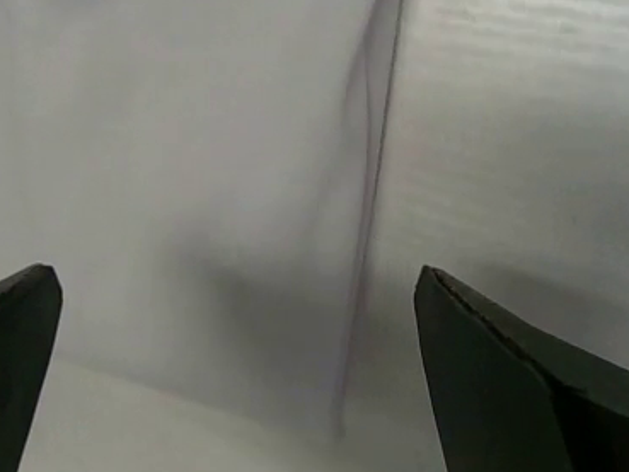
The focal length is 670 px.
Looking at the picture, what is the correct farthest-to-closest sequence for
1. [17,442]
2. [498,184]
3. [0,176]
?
[0,176] → [498,184] → [17,442]

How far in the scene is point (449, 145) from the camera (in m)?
0.193

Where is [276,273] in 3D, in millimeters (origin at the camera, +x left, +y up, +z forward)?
(13, -12, 221)

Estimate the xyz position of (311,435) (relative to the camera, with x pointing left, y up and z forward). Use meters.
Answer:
(0.001, -0.068, 0.230)

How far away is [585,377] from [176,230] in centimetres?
16.6

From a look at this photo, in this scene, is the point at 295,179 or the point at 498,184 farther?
the point at 295,179

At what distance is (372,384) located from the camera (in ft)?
0.713

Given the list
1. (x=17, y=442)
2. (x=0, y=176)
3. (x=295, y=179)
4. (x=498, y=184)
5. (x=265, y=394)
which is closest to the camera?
(x=17, y=442)

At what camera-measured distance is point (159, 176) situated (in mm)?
230

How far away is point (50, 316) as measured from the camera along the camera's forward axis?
141 millimetres

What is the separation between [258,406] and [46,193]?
4.47 inches

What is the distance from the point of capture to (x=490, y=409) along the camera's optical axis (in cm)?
10.7

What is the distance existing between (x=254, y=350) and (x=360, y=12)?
11.6cm

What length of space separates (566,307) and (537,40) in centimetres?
7.3

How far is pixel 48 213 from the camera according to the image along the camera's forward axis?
251mm

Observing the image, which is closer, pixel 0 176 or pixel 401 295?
pixel 401 295

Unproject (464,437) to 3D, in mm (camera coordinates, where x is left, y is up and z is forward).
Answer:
(-26, -35, 120)

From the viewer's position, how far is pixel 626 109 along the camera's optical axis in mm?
175

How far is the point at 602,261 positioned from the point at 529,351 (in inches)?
3.91

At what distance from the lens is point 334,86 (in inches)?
7.91

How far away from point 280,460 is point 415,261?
0.292ft

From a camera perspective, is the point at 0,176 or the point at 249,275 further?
the point at 0,176

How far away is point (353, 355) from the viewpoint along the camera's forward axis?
0.714 feet
